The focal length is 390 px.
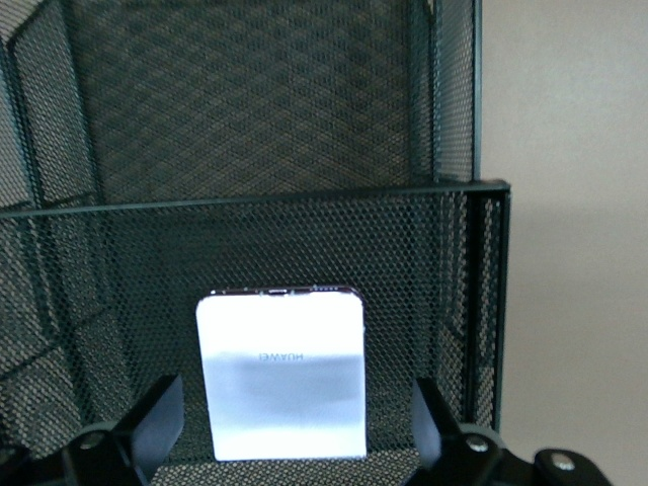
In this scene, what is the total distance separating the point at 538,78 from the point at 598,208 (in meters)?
0.114

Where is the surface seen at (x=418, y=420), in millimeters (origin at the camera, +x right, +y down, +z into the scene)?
(32, 62, 137)

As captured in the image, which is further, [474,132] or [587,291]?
[587,291]

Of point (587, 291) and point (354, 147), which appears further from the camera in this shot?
point (587, 291)

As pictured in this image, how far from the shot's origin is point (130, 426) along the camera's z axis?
0.114m

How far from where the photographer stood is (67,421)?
244 millimetres

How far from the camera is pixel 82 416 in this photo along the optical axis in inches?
10.29

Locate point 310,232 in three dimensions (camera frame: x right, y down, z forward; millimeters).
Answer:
(-12, -9, 304)

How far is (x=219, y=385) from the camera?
18.1 cm

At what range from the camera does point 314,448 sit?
0.187 meters

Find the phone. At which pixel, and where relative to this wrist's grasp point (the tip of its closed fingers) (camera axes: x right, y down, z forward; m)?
[281,376], offset (-0.010, 0.000, 0.015)

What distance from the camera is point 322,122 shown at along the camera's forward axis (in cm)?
28.8

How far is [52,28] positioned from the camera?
0.834 feet

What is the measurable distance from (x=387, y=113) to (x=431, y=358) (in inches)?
7.07

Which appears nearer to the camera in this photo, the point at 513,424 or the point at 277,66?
the point at 277,66

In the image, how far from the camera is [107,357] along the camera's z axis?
29.4cm

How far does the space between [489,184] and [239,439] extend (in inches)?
6.31

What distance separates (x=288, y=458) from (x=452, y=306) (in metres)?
0.116
